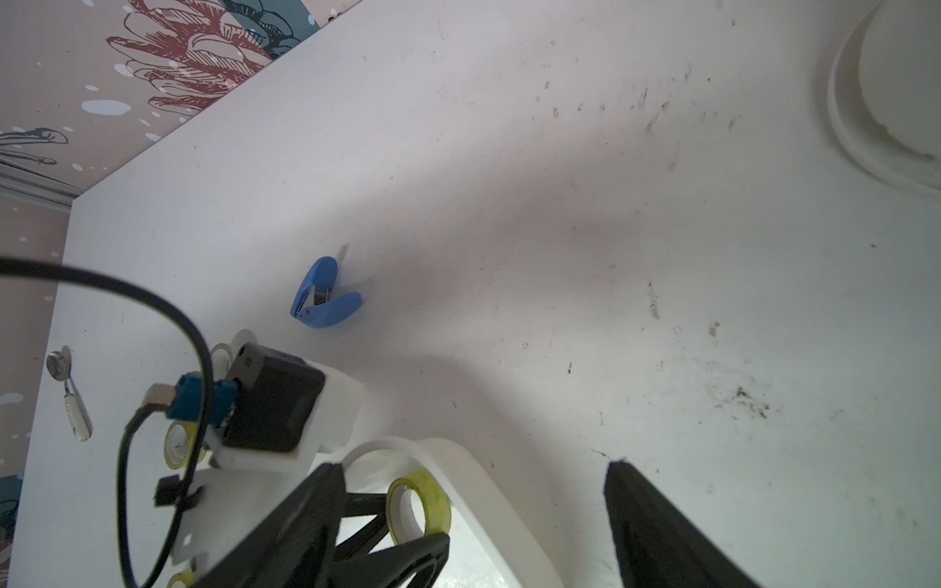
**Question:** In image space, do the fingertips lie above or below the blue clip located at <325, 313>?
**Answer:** below

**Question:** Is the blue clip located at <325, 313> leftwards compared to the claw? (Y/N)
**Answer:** Y

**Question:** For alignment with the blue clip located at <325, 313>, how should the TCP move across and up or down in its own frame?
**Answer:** 124 mm left, 52 mm down

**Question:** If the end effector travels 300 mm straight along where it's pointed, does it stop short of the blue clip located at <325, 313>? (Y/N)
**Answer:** N

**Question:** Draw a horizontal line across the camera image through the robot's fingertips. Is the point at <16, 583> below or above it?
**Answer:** below

